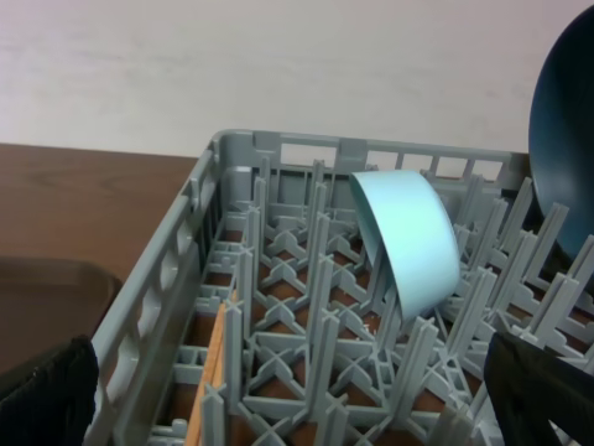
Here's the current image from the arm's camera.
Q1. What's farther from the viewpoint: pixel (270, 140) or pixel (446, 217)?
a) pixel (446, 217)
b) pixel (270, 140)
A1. b)

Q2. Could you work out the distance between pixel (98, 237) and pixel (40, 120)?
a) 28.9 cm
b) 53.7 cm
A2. a)

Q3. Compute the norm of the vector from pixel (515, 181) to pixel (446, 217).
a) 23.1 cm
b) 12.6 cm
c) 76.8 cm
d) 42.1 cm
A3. a)

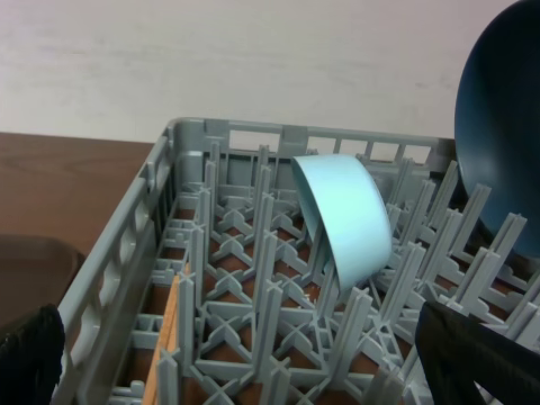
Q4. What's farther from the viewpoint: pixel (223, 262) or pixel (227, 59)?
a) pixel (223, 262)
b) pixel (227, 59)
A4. b)

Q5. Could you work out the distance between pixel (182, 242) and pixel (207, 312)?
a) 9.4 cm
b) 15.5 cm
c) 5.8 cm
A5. a)

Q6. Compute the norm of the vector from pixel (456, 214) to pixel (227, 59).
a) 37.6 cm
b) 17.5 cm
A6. a)

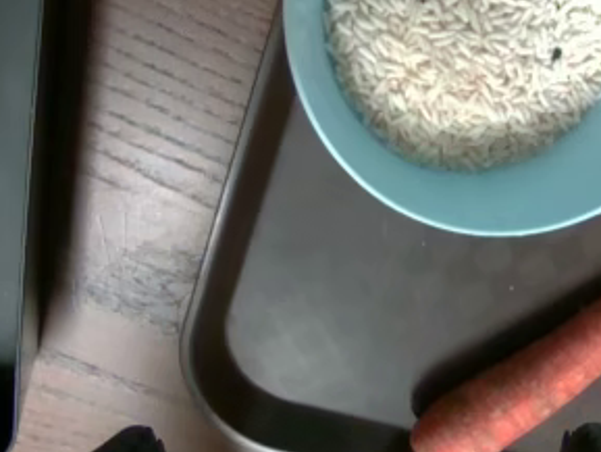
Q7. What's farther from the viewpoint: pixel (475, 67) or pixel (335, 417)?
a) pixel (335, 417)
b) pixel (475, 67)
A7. a)

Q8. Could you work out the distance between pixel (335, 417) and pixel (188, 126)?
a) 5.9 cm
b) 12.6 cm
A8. b)

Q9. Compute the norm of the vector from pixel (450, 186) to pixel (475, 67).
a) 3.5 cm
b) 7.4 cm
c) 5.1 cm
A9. a)

